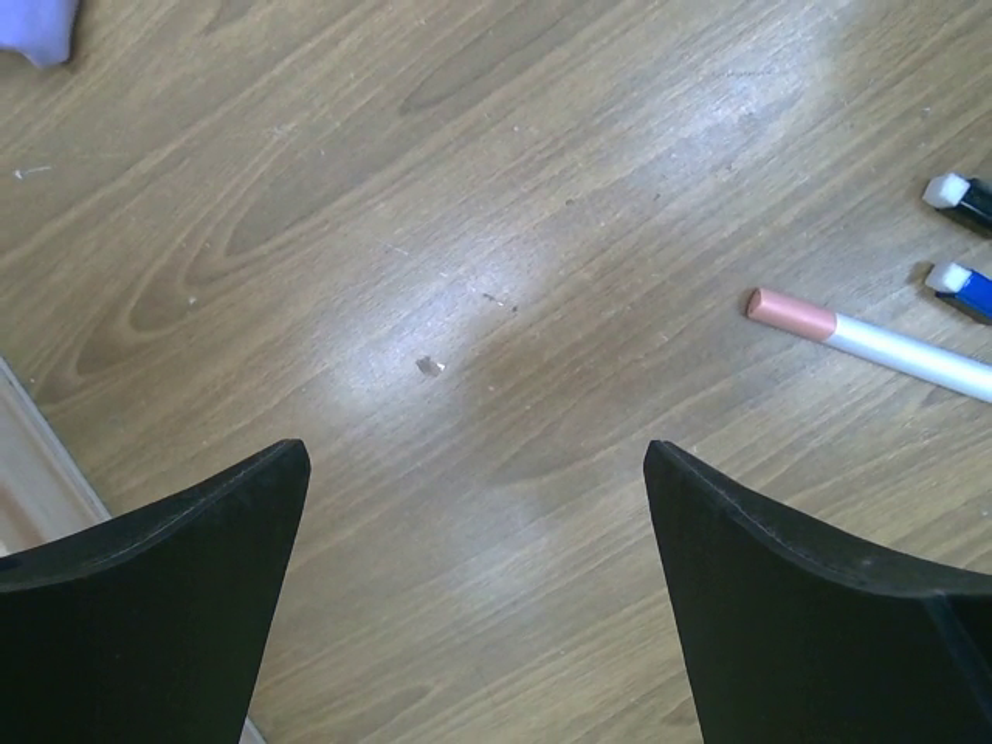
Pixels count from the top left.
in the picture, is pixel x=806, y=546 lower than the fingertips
yes
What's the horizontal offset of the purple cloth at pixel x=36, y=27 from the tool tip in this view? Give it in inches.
left: 6.8
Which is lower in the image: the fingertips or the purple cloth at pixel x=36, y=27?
the fingertips
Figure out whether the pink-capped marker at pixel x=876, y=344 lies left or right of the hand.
right
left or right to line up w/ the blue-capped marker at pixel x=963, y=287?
right
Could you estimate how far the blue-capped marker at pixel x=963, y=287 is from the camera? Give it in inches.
8.6
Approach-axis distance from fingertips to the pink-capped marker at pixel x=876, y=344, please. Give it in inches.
3.0
